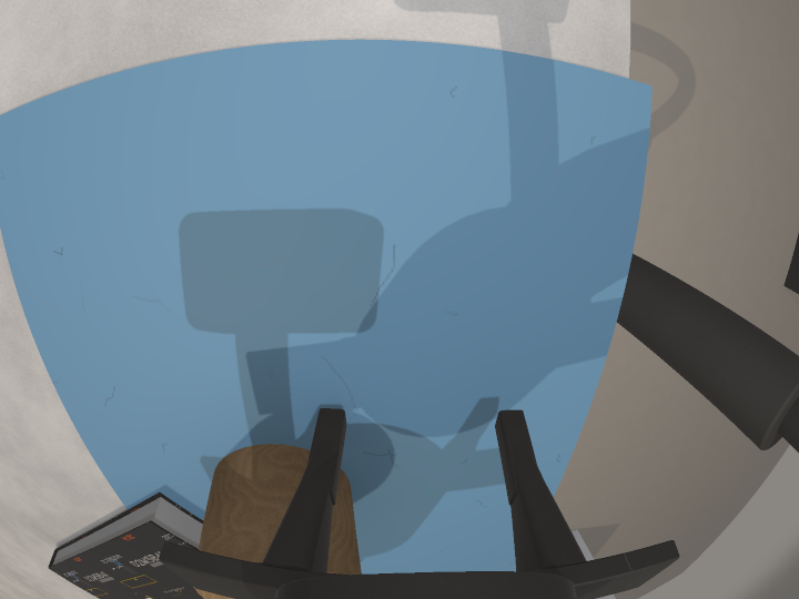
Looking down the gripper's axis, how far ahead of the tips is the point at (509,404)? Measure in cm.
1.5

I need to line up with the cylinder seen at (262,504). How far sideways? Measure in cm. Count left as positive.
5.0

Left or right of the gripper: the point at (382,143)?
left

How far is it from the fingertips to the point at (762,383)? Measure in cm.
31.5

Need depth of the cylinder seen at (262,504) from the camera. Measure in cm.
10.5

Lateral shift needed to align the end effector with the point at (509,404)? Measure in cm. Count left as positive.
-3.5

